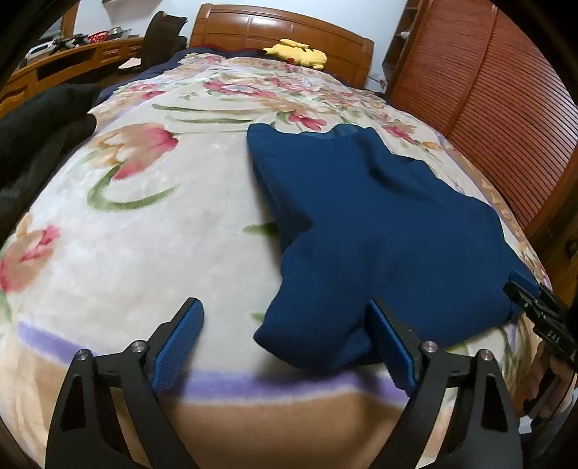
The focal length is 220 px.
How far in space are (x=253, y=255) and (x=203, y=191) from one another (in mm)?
80

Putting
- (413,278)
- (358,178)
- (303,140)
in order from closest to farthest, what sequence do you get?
(413,278)
(358,178)
(303,140)

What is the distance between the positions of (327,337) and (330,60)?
185.5cm

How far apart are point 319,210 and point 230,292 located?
77 mm

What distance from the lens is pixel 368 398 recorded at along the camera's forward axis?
0.099 metres

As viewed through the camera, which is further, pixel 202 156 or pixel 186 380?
pixel 202 156

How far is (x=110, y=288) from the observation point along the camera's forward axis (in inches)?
4.18

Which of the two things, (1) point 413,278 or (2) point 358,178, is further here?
(2) point 358,178

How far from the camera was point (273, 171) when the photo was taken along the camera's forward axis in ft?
0.562

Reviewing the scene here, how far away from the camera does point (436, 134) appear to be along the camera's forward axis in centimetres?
64.0

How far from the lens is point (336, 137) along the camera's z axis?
0.970ft

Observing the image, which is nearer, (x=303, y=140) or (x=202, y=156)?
(x=202, y=156)

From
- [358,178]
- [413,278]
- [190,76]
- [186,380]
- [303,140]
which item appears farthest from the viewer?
[190,76]

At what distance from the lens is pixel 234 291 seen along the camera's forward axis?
13.3 cm

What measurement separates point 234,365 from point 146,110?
1.394 ft

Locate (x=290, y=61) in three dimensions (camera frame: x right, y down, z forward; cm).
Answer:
(5.0, -118.2, 110.0)

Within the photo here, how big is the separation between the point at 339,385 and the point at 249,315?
0.066 meters

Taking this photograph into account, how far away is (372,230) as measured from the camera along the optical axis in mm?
143

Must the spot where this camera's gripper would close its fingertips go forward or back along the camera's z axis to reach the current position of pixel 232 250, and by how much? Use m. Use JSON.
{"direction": "forward", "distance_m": 0.024}

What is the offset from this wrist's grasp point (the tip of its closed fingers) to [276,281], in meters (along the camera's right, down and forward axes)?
(-0.004, -0.009, 0.016)

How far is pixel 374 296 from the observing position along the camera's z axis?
0.114 m

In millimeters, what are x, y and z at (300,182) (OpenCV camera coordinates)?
(13, -46, 165)

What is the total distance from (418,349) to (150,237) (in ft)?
0.559

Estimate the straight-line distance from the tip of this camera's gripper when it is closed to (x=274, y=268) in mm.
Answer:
29

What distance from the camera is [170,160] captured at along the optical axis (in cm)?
20.8

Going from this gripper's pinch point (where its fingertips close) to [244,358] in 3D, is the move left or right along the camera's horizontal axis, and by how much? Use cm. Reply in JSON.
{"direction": "left", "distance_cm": 2.0}

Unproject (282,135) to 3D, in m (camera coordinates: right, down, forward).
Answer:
(-0.001, -0.138, 0.264)
